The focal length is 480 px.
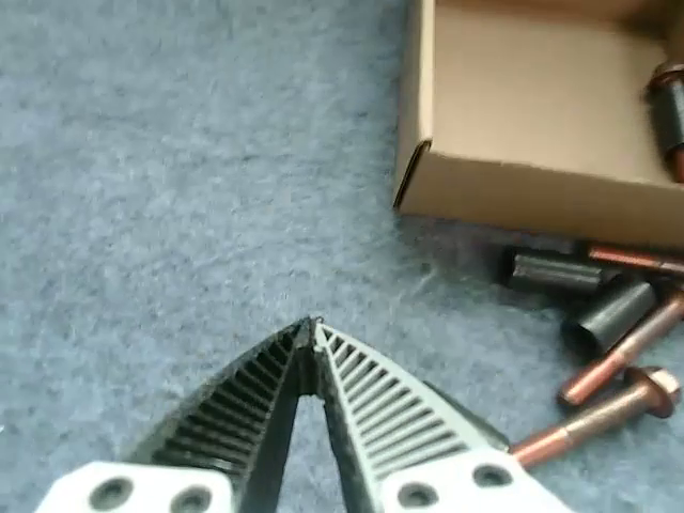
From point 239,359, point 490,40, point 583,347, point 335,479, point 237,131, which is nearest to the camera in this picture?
point 239,359

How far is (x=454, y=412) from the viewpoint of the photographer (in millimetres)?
93

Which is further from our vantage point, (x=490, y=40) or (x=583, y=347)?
(x=490, y=40)

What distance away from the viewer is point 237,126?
223mm

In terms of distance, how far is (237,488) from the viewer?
0.076m

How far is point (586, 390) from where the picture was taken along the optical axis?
0.177 metres

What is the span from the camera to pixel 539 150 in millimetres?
227

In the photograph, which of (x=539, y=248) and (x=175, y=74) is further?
(x=175, y=74)

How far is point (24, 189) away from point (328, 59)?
0.151 metres

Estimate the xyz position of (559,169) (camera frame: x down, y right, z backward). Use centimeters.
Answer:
(-3.0, 7.4, -16.5)

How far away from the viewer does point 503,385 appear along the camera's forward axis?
182 millimetres

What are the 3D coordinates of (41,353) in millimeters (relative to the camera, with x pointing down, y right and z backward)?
(35, -109, -175)

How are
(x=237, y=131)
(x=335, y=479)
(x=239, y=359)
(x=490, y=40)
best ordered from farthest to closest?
(x=490, y=40) > (x=237, y=131) > (x=335, y=479) > (x=239, y=359)

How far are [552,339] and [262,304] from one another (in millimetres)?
115

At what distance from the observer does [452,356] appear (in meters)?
0.185

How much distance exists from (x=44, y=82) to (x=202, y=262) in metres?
0.122

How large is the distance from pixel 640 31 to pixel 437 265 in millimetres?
193

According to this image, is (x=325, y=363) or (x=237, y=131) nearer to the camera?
(x=325, y=363)

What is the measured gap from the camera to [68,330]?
179 mm

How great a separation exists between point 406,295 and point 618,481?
0.099 metres

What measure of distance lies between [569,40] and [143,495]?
0.937 feet

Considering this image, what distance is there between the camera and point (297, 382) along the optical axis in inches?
4.59

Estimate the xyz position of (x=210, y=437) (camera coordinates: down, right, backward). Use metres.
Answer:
(0.033, -0.024, -0.088)
